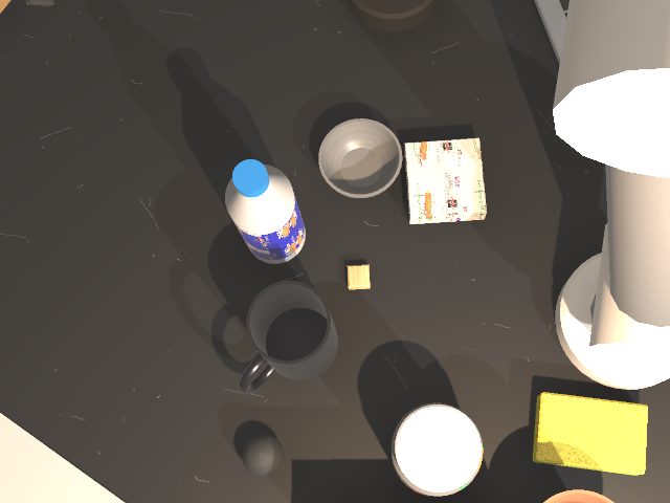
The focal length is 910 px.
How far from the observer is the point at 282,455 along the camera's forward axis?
856 mm

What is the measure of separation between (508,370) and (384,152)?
25.5 cm

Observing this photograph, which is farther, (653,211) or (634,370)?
(634,370)

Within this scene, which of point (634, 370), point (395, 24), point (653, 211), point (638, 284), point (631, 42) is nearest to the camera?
point (631, 42)

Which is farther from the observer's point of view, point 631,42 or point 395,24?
point 395,24

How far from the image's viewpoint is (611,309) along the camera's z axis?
2.462 feet

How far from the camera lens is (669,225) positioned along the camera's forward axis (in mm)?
498

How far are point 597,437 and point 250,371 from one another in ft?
1.059

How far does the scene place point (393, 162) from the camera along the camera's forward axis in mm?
937

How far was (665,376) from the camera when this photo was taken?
846mm

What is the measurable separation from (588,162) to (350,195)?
0.823ft

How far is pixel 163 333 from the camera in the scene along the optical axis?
3.019 feet

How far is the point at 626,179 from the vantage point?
0.471 metres

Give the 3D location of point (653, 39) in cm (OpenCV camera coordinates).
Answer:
(10.9, -7.3, 31.2)

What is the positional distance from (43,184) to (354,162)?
1.090 ft

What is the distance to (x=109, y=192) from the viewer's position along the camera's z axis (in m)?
0.964

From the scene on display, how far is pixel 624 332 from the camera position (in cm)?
73.3

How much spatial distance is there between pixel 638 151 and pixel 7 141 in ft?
2.563

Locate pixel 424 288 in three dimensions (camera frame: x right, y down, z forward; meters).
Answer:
(0.090, 0.037, 0.916)

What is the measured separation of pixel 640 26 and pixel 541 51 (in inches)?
26.93

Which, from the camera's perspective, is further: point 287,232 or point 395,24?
point 395,24

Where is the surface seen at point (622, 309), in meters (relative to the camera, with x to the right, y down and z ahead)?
(0.231, 0.047, 0.734)

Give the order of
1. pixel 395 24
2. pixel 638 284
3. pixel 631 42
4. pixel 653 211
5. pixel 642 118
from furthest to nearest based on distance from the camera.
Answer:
pixel 395 24 > pixel 638 284 > pixel 653 211 > pixel 642 118 > pixel 631 42
